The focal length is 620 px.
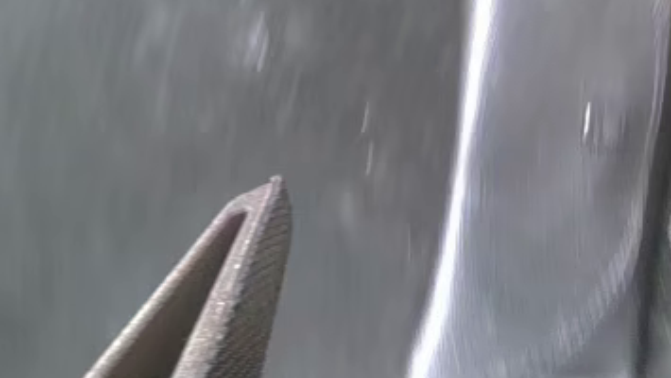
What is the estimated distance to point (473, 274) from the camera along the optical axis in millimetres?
203

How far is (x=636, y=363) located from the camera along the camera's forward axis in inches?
6.90

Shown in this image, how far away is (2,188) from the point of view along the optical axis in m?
0.34

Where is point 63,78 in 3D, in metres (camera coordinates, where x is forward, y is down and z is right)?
(0.310, -0.050, -0.123)

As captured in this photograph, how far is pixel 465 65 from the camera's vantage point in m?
0.20

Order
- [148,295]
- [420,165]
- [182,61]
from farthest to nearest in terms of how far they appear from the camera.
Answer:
[148,295]
[182,61]
[420,165]

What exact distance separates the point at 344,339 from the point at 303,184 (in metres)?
0.06

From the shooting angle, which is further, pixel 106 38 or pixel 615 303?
pixel 106 38

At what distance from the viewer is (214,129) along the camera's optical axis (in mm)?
263

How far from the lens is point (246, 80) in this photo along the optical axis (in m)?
0.25

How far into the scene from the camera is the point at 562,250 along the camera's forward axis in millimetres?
187

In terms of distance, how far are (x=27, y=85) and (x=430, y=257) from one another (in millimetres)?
222

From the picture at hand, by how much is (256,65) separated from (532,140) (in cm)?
11.4

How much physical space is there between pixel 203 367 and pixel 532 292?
0.450 ft

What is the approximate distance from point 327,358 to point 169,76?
13.4 centimetres

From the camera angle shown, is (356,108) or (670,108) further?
(356,108)

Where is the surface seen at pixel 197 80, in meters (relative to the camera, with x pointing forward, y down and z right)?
(0.266, -0.044, -0.054)

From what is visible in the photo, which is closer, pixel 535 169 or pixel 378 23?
pixel 535 169

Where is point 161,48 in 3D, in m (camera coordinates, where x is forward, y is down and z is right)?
(0.275, -0.058, -0.070)

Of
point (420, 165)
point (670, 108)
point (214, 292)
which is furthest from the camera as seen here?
point (420, 165)

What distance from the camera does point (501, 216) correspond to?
0.645 ft

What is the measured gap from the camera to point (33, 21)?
31.9 cm

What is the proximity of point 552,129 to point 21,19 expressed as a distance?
0.855 ft
